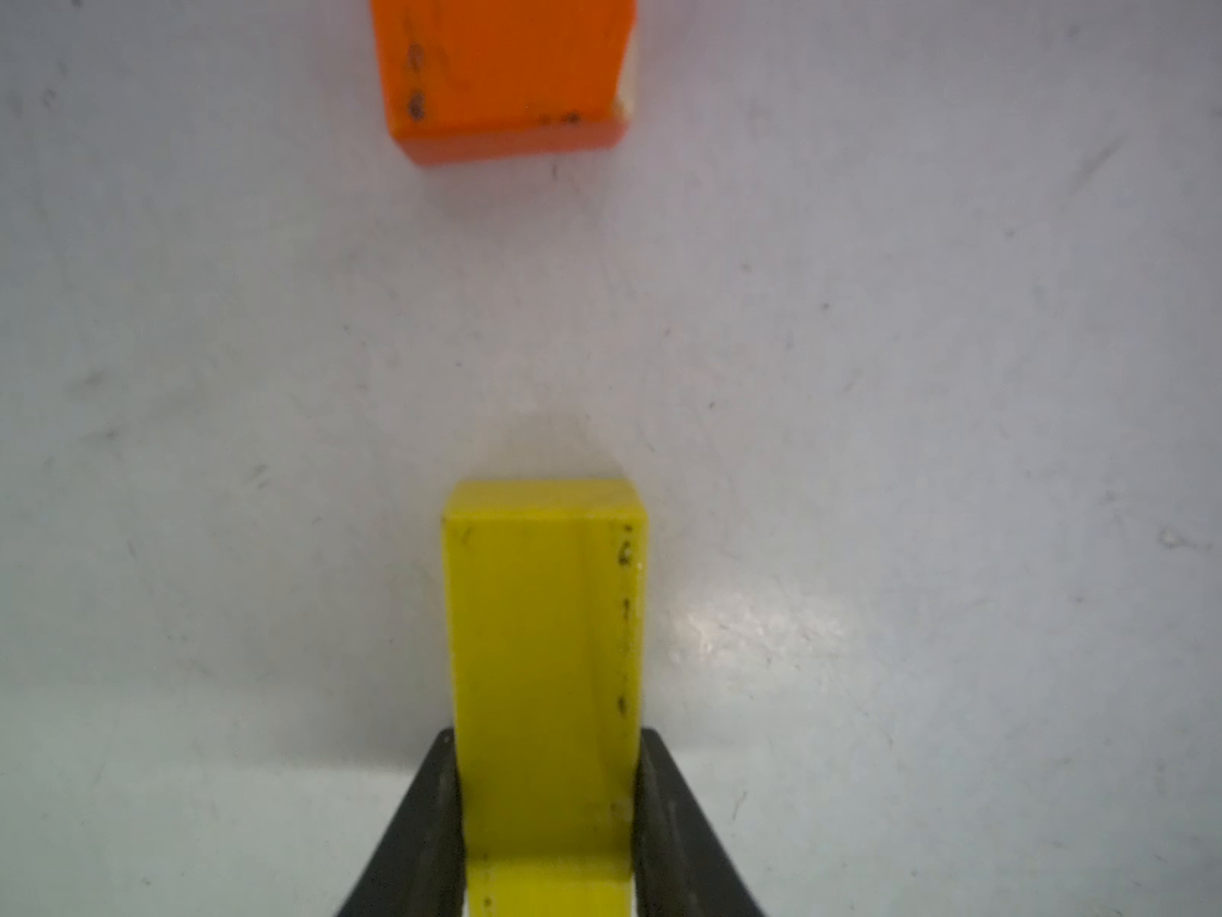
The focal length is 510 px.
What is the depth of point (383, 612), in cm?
8.8
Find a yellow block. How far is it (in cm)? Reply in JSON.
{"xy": [542, 635], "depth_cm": 7.4}
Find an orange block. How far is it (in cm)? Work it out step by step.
Location: (502, 72)
Endpoints: (380, 82), (630, 82)
Size in the image = 630 - 380 = 250 px
Actual size ≈ 2.6 cm
Distance = focal length × actual size / size in the image = 510 × 2.6 / 250 = 5.3 cm
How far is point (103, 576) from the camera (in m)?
0.084
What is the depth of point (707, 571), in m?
0.086
